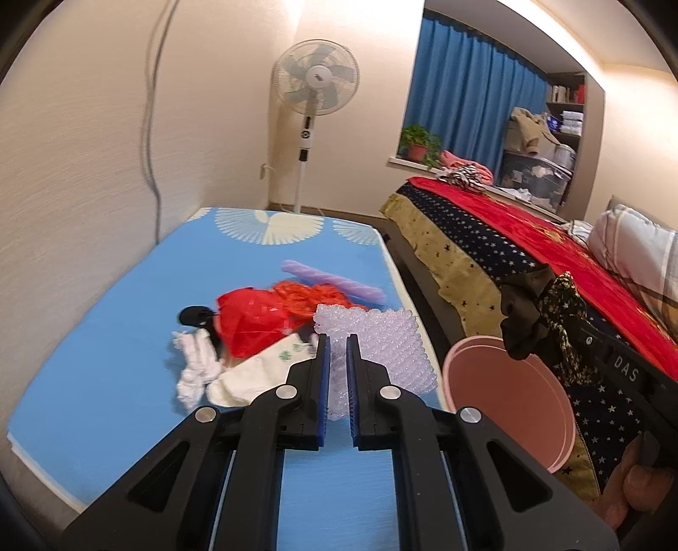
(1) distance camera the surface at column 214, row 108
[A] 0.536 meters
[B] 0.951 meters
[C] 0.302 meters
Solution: [A] 0.536 meters
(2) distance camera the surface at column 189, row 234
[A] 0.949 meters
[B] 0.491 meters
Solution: [B] 0.491 meters
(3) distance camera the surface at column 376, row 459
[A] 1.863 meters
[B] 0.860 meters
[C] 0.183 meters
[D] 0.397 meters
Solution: [C] 0.183 meters
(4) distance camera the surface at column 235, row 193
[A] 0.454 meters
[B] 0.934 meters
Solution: [B] 0.934 meters
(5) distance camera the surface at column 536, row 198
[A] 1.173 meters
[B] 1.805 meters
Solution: [B] 1.805 meters
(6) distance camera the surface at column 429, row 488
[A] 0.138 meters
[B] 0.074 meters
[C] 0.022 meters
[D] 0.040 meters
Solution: [D] 0.040 meters
